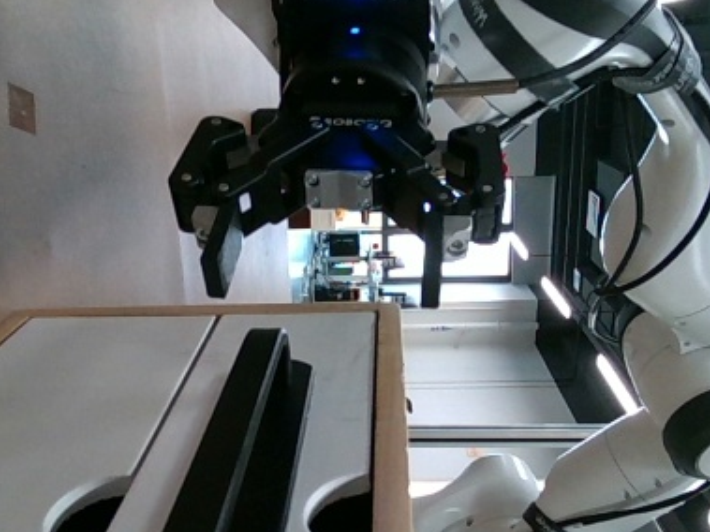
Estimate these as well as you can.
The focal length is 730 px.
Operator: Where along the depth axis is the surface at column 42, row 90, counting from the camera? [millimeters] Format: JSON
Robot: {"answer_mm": 430}
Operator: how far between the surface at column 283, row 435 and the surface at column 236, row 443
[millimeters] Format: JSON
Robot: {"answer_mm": 54}
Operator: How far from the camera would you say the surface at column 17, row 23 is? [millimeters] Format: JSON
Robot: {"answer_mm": 403}
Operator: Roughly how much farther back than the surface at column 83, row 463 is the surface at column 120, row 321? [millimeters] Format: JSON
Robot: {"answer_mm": 117}
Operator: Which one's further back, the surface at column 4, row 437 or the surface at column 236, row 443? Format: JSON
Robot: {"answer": "surface at column 4, row 437"}
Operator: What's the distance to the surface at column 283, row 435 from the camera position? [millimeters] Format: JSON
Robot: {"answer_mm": 253}
